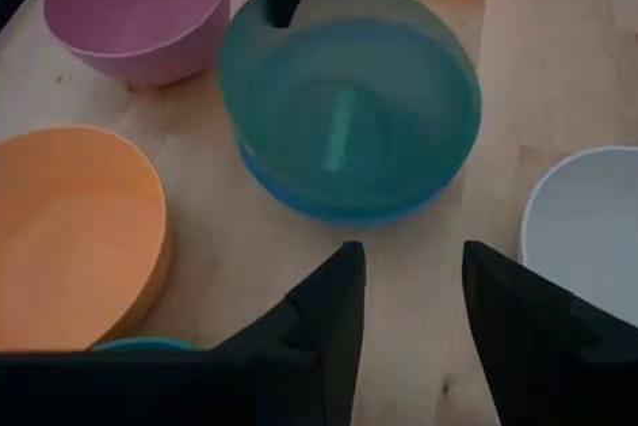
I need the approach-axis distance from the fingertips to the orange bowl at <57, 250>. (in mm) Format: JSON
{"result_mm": 200}
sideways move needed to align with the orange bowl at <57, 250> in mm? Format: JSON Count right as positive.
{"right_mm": -258}
